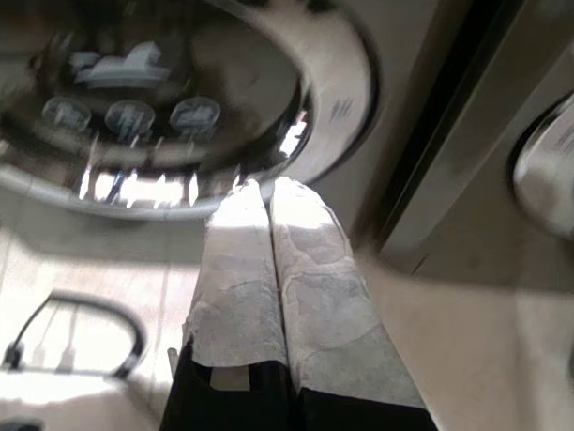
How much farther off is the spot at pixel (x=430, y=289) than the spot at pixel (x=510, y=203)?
Depth difference is 13.9 in.

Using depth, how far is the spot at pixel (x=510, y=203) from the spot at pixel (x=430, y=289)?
Looks like 15.2 in.

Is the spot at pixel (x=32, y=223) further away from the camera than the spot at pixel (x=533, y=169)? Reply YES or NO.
YES

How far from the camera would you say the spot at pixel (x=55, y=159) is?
It's roughly 30.8 in from the lens.

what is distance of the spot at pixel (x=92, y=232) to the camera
About 40.9 in.

